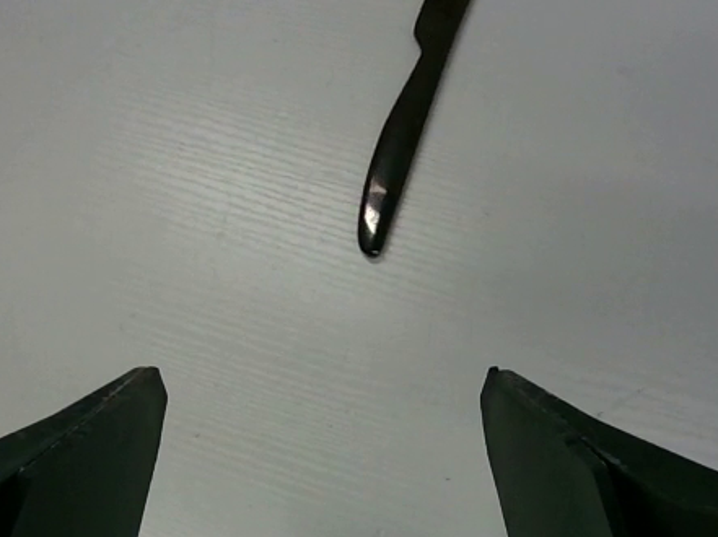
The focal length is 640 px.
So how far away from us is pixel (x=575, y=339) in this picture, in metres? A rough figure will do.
About 0.25 m from the camera.

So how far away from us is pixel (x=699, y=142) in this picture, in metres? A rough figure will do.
About 0.26 m from the camera.

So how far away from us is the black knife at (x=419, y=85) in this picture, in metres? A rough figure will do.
About 0.28 m from the camera.

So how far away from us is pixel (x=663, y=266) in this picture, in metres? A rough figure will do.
About 0.26 m from the camera.

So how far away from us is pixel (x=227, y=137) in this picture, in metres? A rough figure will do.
About 0.29 m from the camera.

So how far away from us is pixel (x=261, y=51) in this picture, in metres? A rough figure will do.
About 0.30 m from the camera.

